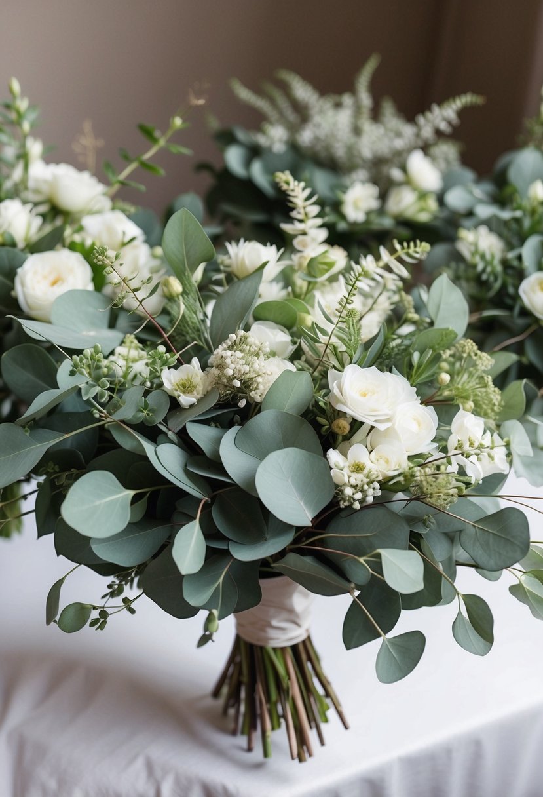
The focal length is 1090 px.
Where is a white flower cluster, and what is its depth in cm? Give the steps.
Pixel: (352, 126)
Endpoints: (237, 96), (454, 146)
Span in pixels = √((454 - 237)² + (146 - 96)²) = 223 px
Physical span ≈ 28.1 cm
Depth = focal length · physical span / span in pixels = 1090 · 28.1 / 223 = 137.3 cm
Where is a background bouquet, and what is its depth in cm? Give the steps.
Pixel: (338, 162)
Endpoints: (209, 167), (458, 162)
Span in pixels = √((458 - 209)² + (167 - 162)²) = 249 px
Physical span ≈ 30.8 cm
Depth = focal length · physical span / span in pixels = 1090 · 30.8 / 249 = 134.8 cm
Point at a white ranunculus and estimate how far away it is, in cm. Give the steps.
Pixel: (369, 394)
Endpoints: (329, 387), (416, 400)
Span in pixels = √((416 - 329)² + (400 - 387)²) = 88 px
Physical span ≈ 5.8 cm
Depth = focal length · physical span / span in pixels = 1090 · 5.8 / 88 = 71.8 cm
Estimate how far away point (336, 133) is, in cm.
135.6
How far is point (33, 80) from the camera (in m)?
1.51
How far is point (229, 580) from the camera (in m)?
0.73
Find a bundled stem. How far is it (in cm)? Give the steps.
Pixel: (277, 695)
Endpoints: (228, 660), (347, 727)
Span in pixels = √((347 - 228)² + (727 - 660)²) = 137 px
Physical span ≈ 10.7 cm
Depth = focal length · physical span / span in pixels = 1090 · 10.7 / 137 = 85.1 cm
